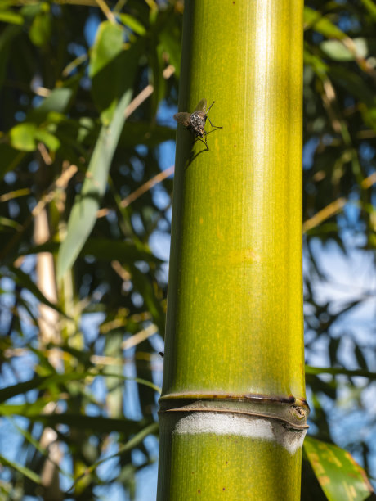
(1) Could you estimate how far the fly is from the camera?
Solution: About 0.243 m.
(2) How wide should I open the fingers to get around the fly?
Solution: About 0.010 m.
